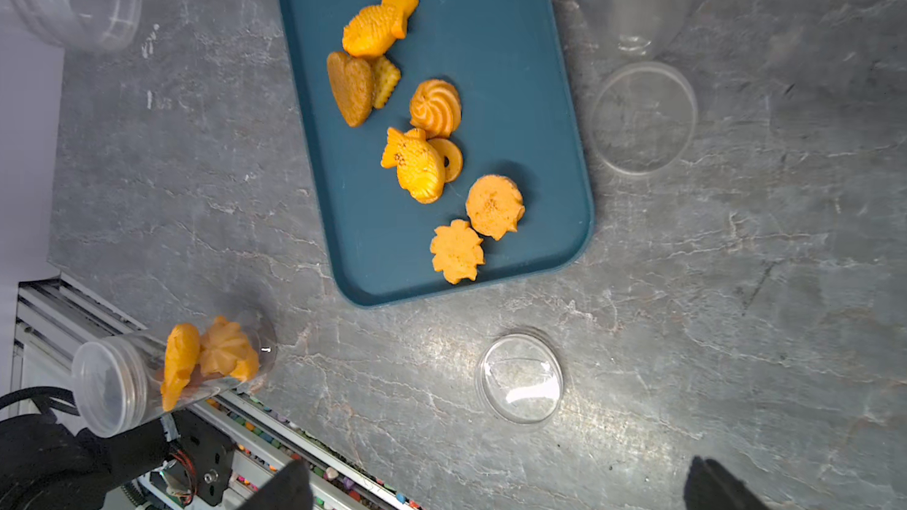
<question>Depth estimate for the lid seen at [517, 374], please.</question>
<answer>30.4cm</answer>
<question>In the real world, how wide is the lid seen at [517, 374]?</question>
<answer>6.3cm</answer>
